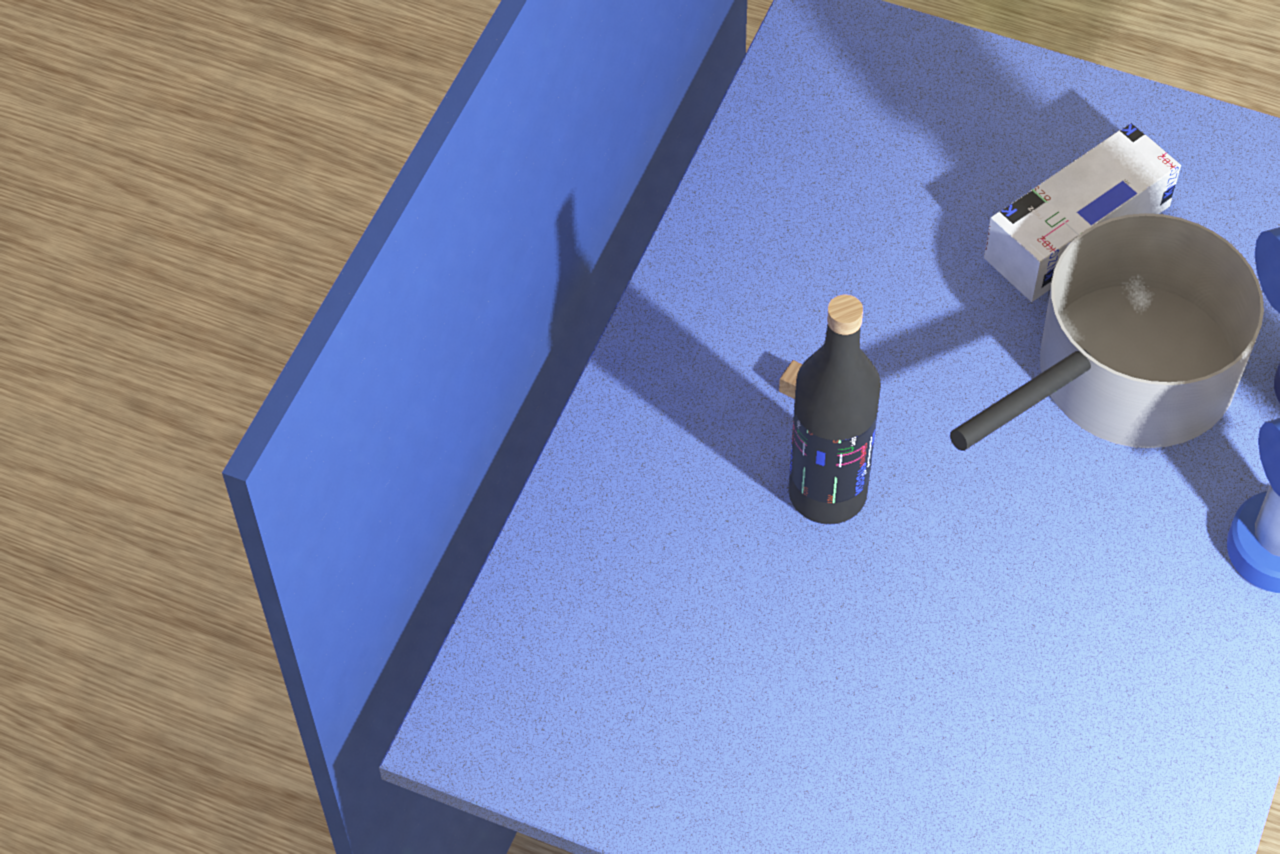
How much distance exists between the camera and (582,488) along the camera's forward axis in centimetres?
237.7

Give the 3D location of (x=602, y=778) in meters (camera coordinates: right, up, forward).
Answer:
(-0.034, -0.314, 2.214)

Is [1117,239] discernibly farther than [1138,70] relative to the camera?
No

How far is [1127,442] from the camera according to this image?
2389mm

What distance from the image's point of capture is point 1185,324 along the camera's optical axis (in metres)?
2.465

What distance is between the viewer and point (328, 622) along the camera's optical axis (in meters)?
2.116

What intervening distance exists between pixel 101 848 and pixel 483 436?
1.017 m

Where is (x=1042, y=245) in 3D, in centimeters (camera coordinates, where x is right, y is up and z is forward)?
(39.7, 17.9, 244.0)

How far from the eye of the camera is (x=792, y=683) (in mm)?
2262

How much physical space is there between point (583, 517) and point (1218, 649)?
60.3 cm

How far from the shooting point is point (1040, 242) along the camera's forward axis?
96.13 inches

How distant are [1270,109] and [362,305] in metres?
2.134

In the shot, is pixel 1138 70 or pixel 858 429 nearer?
pixel 858 429

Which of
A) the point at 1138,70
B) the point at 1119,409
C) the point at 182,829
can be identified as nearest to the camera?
the point at 1119,409

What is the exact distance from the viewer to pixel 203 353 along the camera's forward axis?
3.483 meters

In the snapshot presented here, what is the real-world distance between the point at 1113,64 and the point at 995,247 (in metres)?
1.360

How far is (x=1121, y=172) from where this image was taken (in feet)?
8.160

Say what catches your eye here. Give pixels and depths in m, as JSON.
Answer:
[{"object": "box", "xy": [1078, 206], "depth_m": 2.465}]
